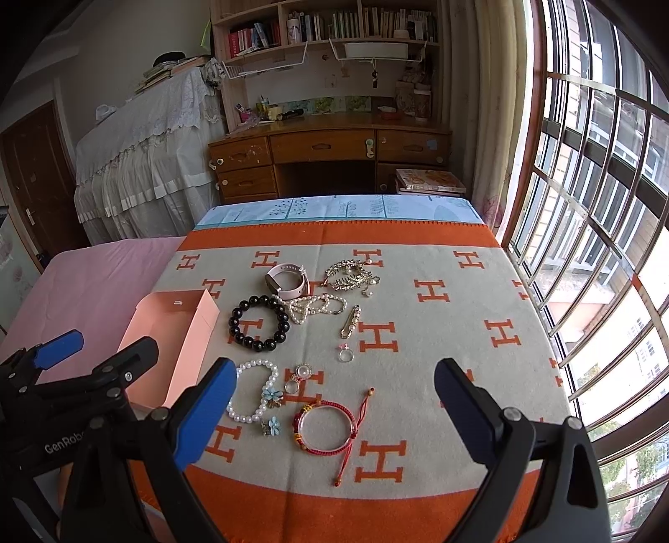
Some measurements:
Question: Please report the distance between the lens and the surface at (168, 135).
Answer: Its depth is about 97.4 cm.

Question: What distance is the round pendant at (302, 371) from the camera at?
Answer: 27.8 cm.

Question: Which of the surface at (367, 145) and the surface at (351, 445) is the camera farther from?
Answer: The farther one is the surface at (367, 145).

